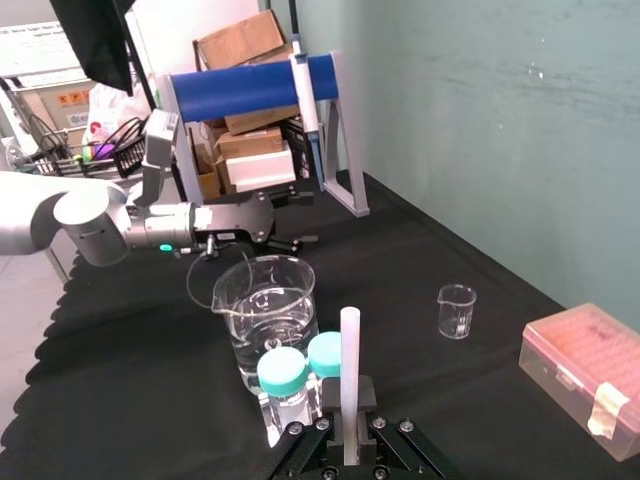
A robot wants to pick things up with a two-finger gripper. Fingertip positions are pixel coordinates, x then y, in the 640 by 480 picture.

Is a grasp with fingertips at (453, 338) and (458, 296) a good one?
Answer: Yes

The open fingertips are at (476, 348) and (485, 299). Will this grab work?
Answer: No

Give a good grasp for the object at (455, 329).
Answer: [[428, 311], [482, 320]]

